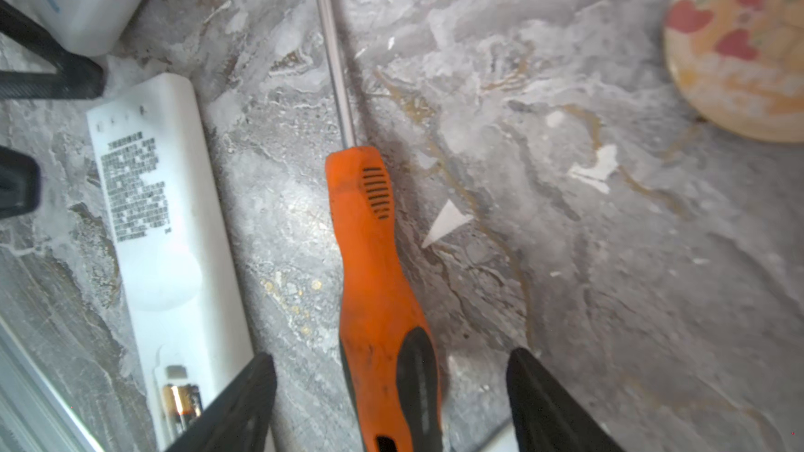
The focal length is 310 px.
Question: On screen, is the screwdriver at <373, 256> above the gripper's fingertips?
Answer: yep

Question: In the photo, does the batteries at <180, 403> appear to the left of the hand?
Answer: yep

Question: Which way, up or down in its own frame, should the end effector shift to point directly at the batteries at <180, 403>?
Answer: down

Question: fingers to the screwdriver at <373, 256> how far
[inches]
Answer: 1.3 inches

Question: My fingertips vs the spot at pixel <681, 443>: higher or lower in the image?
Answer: higher

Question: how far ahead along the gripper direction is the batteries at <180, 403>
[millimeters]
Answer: 15 millimeters

